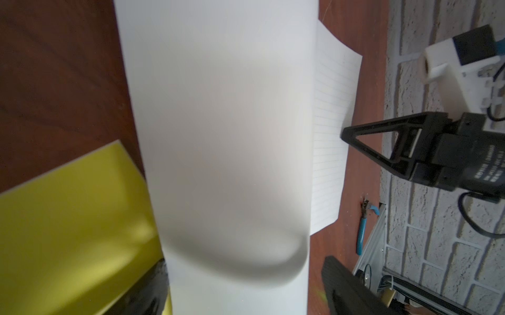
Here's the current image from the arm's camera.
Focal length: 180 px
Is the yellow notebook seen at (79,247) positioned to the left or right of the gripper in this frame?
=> left
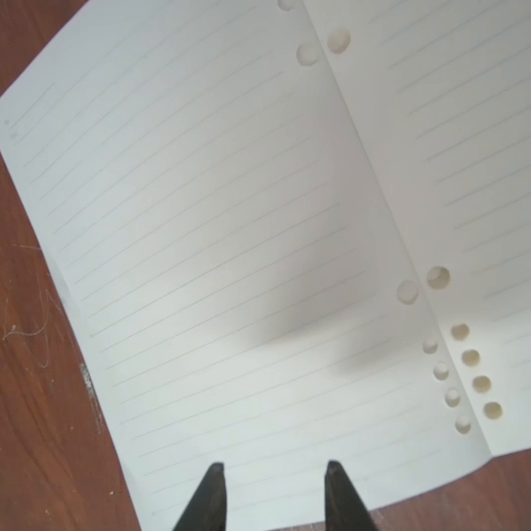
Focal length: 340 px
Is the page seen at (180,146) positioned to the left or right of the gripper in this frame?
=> left
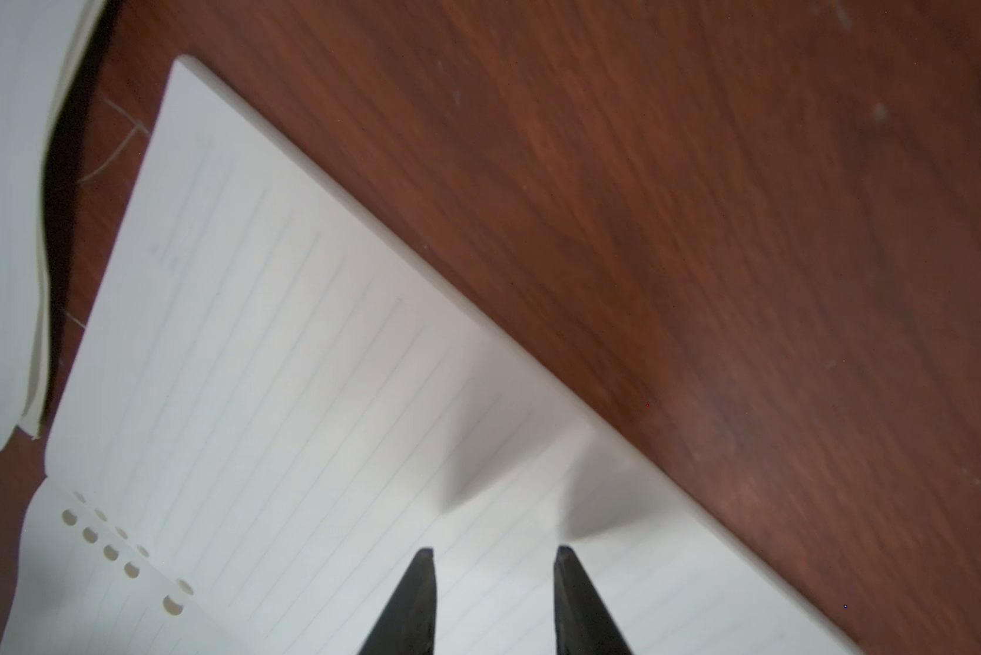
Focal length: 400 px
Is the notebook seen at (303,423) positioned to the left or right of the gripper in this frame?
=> left
